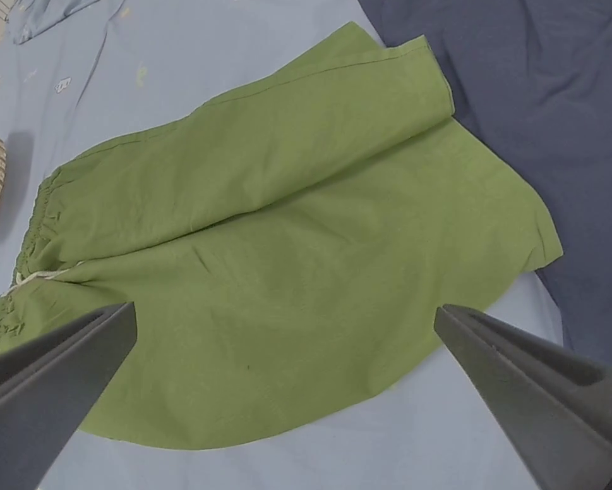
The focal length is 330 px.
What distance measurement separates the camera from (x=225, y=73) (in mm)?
337

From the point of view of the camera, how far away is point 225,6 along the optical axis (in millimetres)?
369

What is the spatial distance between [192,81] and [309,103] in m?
0.190

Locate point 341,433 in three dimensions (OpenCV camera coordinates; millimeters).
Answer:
(26, 134, 227)

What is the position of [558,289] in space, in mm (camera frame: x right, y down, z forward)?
(163, 38, 191)

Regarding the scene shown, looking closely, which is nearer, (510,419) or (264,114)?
(510,419)

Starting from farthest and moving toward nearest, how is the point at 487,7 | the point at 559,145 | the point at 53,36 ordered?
the point at 53,36 > the point at 487,7 > the point at 559,145

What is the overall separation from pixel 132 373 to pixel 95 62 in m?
0.506

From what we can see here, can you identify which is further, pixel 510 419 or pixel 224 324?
pixel 224 324

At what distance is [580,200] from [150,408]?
351mm

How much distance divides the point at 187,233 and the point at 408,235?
17.7 centimetres

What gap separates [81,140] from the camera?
1.285 ft

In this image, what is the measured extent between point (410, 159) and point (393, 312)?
11.5 cm

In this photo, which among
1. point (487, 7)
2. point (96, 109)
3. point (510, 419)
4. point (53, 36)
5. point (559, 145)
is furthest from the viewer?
point (53, 36)

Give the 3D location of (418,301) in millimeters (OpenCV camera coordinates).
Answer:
(72, 39, 215)

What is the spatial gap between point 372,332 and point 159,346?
0.168 m

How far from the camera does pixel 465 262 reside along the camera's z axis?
210 millimetres

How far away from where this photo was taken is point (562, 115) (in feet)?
0.681

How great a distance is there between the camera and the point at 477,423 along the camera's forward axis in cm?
20.3

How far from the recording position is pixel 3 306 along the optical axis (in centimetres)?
27.3

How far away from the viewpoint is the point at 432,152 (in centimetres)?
23.8

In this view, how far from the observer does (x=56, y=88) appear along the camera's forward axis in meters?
0.467
